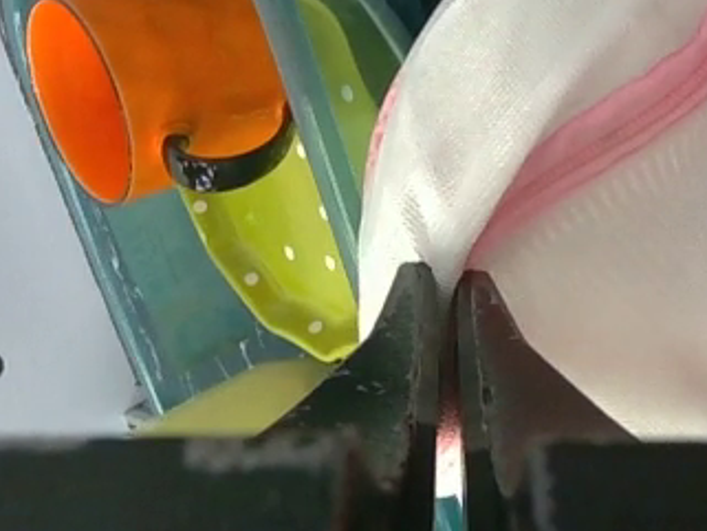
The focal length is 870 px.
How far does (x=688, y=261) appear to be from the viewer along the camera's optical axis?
0.153 m

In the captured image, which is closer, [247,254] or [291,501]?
[291,501]

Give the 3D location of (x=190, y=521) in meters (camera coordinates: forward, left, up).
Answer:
(0.035, 0.006, -0.010)

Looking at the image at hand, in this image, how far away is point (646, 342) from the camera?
0.498ft

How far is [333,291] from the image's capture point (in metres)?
0.420

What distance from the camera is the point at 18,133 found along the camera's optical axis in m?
0.801

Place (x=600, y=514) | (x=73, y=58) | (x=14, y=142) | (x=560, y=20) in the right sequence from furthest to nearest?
1. (x=14, y=142)
2. (x=73, y=58)
3. (x=560, y=20)
4. (x=600, y=514)

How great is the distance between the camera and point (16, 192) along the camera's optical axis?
80.5 centimetres

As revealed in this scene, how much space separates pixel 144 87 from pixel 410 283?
21.8cm

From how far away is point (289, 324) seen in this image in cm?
44.5

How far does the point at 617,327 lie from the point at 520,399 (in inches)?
2.75

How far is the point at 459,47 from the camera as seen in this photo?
0.153 metres

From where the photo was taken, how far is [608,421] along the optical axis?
80mm

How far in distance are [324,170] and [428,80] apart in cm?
12.2

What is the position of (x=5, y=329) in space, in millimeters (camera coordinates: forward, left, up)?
(814, 305, -54)

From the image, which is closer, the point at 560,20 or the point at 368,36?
the point at 560,20

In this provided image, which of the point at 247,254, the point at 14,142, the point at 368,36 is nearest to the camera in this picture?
the point at 368,36

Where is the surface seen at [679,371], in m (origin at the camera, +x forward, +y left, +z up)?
(0.153, -0.059, -0.019)

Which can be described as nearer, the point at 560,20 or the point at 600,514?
the point at 600,514

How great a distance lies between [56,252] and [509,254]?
74.8 centimetres

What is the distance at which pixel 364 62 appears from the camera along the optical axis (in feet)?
1.043

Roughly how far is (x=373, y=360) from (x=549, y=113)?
0.058 meters

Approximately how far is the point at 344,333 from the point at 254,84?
5.03 inches
